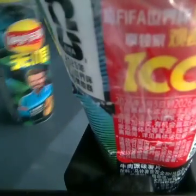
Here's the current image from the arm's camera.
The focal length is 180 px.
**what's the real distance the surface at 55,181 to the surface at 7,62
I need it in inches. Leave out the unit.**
6.6

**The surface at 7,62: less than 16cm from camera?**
no

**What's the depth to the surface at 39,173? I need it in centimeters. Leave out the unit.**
26.7

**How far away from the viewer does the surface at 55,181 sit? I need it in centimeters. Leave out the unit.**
26.0

